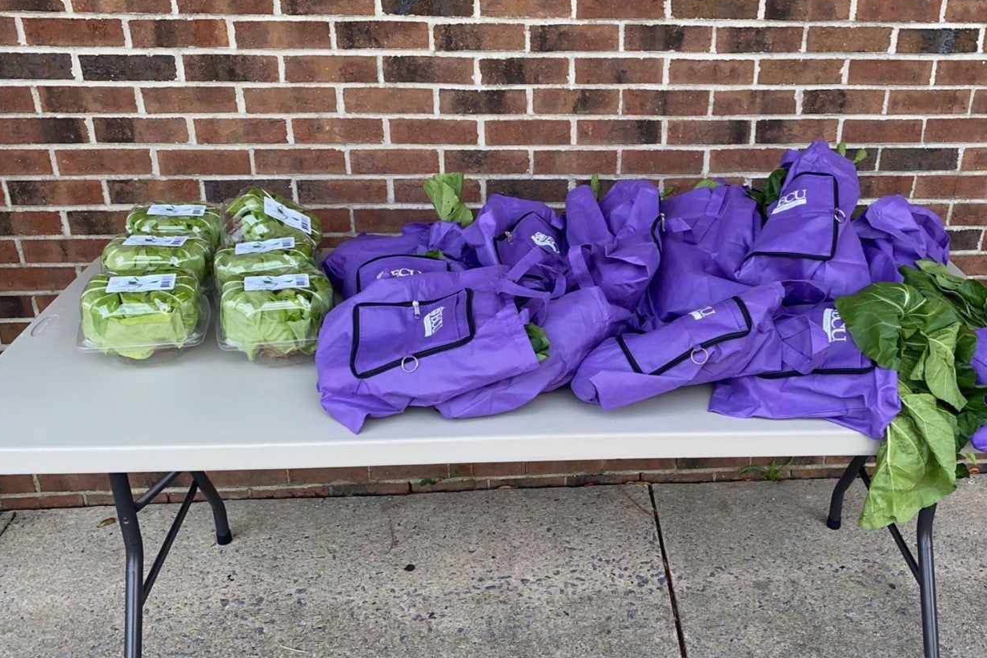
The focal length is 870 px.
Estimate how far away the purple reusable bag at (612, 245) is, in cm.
202.5
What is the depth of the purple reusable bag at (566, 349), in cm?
169.3
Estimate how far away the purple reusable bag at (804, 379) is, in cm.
172.5
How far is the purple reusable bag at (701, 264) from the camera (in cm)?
201.0
